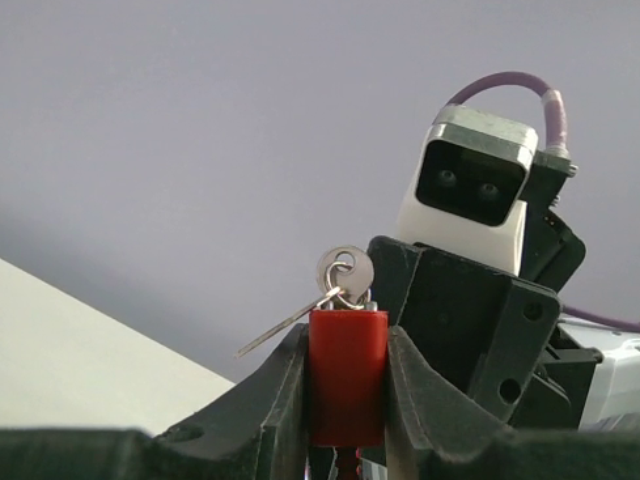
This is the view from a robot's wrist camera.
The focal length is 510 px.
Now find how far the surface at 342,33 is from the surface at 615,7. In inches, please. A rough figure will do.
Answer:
13 inches
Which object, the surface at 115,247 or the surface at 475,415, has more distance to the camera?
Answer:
The surface at 115,247
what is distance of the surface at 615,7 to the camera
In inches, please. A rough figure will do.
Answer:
23 inches
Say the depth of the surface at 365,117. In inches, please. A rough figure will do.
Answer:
25 inches
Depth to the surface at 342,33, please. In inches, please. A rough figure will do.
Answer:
24 inches
